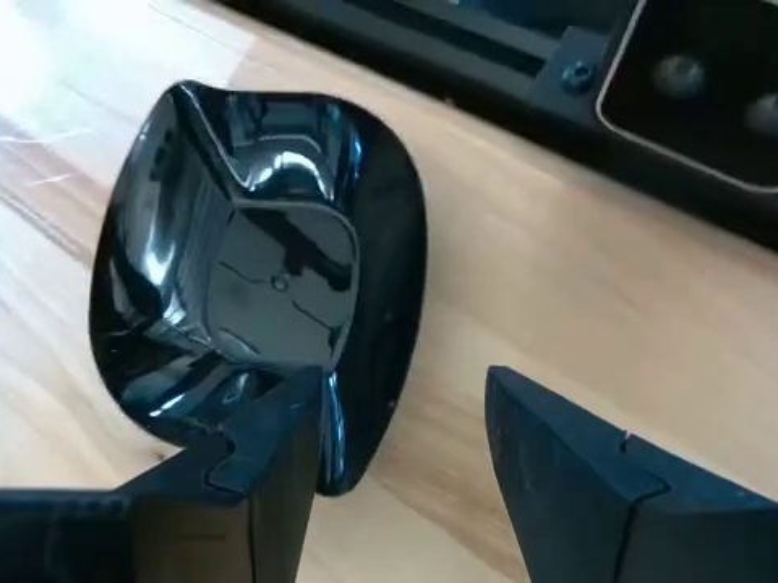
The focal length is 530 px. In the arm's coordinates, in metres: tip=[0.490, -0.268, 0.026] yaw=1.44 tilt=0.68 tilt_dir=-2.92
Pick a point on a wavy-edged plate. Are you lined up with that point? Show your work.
Wavy-edged plate: pixel (248, 277)
Where the gripper would land if it went straight down: (422, 395)
Offset right in the image ≈ -0.044 m
Offset up in the image ≈ 0.031 m
Image right, in the arm's axes = (cos(yaw), sin(yaw)) = (cos(1.44), sin(1.44)) = (0.130, 0.991)
Image up, in the arm's axes = (-sin(yaw), cos(yaw)) = (-0.991, 0.130)
Move = offset right * image right + offset up * image up = -0.044 * (0.130, 0.991) + 0.031 * (-0.991, 0.130) = (-0.036, -0.040) m
Goal = tip + move = (0.490, -0.268) + (-0.036, -0.040) = (0.454, -0.308) m
Length of the move = sqrt((-0.036)^2 + (-0.040)^2) = 0.054 m
Lined up (within 0.02 m)? 0.054 >= 0.02, so no
